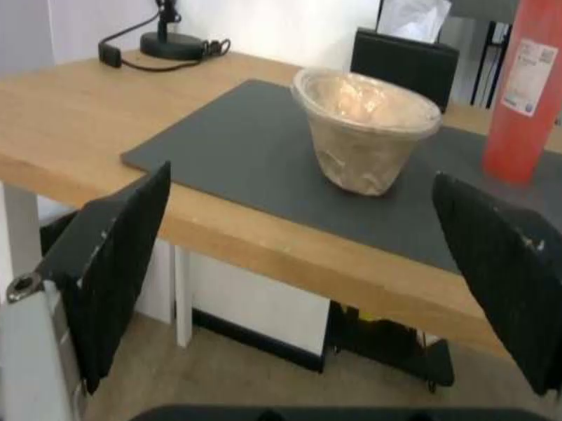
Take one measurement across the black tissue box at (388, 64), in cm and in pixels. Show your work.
Physical size: about 19.5 cm
Opposite edges: (352, 56), (453, 80)
Apparent size = sqrt((453 - 352)^2 + (80 - 56)^2) = 104 px
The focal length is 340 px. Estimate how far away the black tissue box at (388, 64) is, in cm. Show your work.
Depth = focal length * physical size / apparent size = 340 * 19.5 / 104 = 63.8 cm
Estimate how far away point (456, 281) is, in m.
0.256
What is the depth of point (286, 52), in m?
0.883
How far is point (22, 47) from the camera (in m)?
0.923
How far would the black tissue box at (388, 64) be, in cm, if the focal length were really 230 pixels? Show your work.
Depth = focal length * physical size / apparent size = 230 * 19.5 / 104 = 43.1 cm
